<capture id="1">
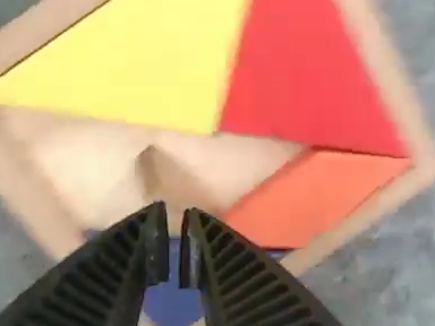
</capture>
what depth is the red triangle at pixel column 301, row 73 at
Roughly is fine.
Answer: 17 cm
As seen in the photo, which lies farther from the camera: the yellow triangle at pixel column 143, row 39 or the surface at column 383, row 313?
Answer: the surface at column 383, row 313
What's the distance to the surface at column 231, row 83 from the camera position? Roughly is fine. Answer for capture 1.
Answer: 16 cm
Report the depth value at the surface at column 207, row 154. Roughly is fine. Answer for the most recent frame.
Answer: 17 cm
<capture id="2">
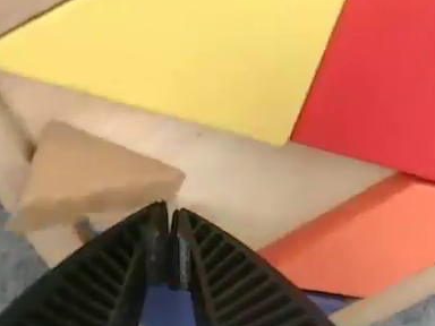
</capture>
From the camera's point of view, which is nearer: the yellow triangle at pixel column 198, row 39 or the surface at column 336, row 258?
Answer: the yellow triangle at pixel column 198, row 39
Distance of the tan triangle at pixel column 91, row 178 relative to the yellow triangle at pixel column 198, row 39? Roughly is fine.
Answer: 4 cm
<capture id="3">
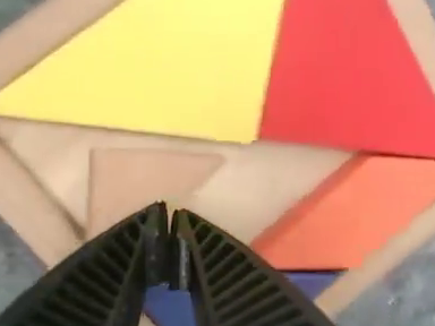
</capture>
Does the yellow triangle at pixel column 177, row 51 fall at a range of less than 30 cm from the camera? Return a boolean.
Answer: true
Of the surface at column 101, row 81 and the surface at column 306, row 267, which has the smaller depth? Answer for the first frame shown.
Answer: the surface at column 101, row 81
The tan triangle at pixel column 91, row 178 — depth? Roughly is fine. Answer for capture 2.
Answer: 12 cm
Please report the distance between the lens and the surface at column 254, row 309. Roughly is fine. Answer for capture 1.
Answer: 9 cm
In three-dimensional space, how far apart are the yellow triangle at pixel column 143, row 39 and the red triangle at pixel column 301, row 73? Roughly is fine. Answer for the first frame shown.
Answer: 5 cm
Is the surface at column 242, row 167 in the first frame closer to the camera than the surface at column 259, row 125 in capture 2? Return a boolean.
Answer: false
